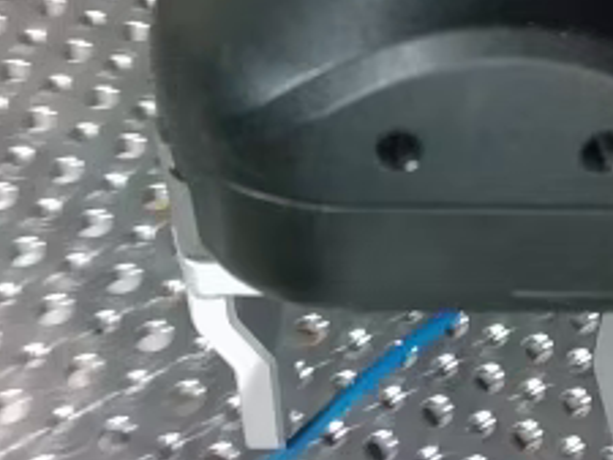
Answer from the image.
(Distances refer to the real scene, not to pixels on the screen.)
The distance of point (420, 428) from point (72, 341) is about 104 millimetres.
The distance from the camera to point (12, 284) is 244 millimetres.
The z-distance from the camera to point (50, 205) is 251 millimetres.
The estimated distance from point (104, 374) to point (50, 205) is 52 millimetres.
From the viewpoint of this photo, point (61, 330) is 243 millimetres away.
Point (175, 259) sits 251 millimetres from the camera.
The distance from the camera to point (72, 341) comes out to 242 millimetres.
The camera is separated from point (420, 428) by 247 millimetres.
